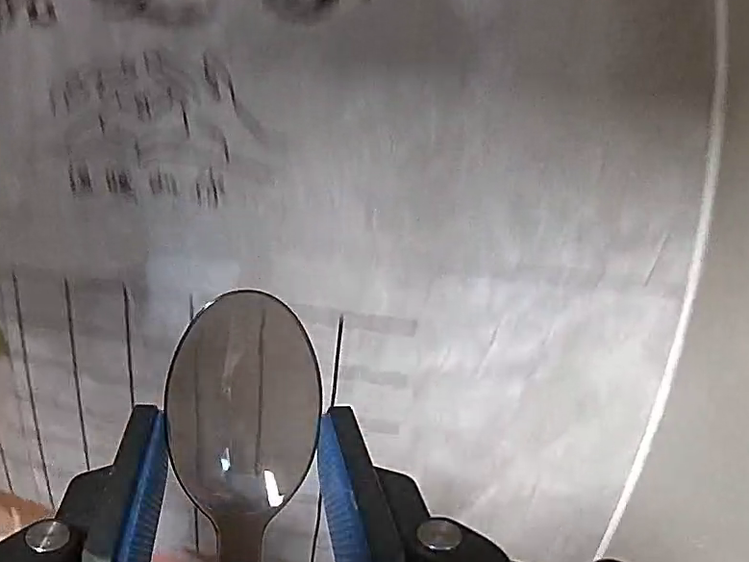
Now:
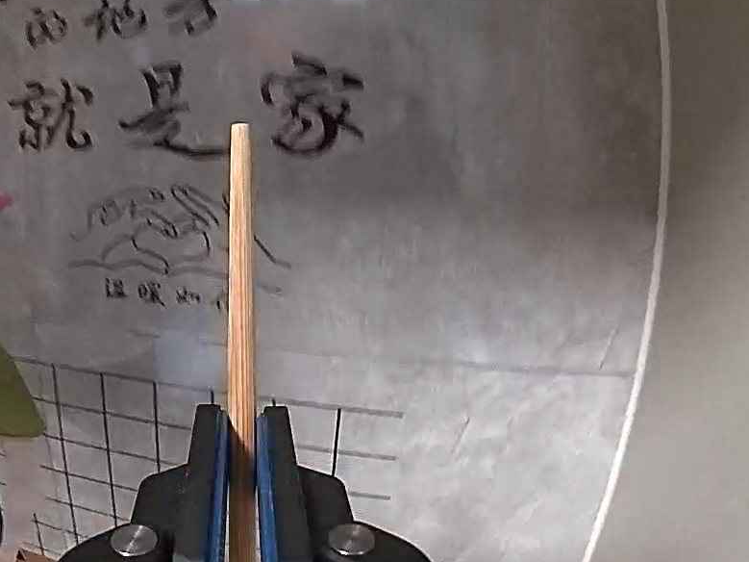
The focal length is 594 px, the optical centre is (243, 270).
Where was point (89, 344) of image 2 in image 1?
[53, 247]
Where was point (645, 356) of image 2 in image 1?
[698, 272]
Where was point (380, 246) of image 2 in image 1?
[390, 124]
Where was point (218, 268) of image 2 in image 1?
[199, 152]
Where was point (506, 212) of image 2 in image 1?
[539, 88]
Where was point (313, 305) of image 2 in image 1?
[310, 194]
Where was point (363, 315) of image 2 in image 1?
[370, 206]
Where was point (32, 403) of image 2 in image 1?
out of view
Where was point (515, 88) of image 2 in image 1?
out of view
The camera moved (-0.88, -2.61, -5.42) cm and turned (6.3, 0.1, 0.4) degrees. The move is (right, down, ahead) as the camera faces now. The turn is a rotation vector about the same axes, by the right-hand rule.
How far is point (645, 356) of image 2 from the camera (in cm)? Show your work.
Match in image 1: (698, 272)
Lens distortion: too large to triangulate
Depth by eye ≈ 28.7 cm
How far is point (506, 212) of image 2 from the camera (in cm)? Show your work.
Match in image 1: (539, 88)
Lens distortion: too large to triangulate
Depth by eye ≈ 30.1 cm
